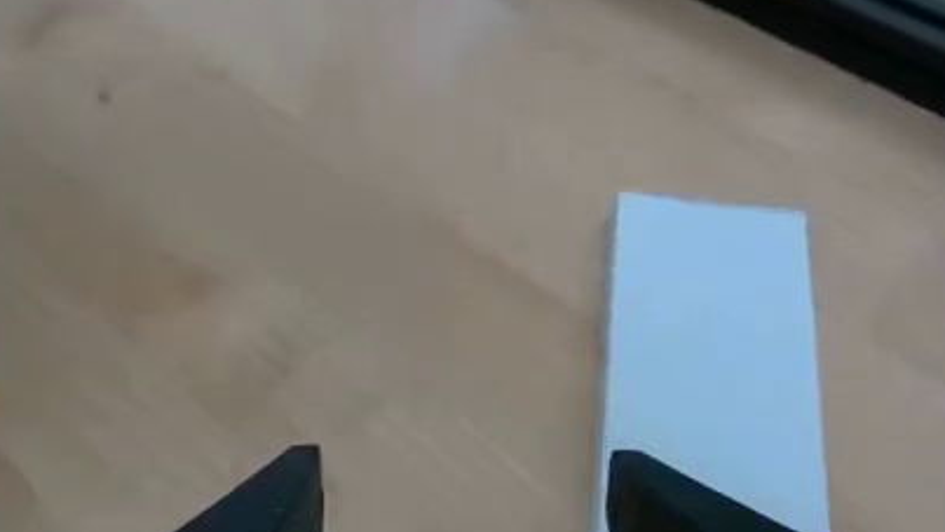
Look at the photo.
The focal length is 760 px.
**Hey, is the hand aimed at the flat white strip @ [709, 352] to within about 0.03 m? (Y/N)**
N

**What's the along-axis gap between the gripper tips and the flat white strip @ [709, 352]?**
about 7.6 cm

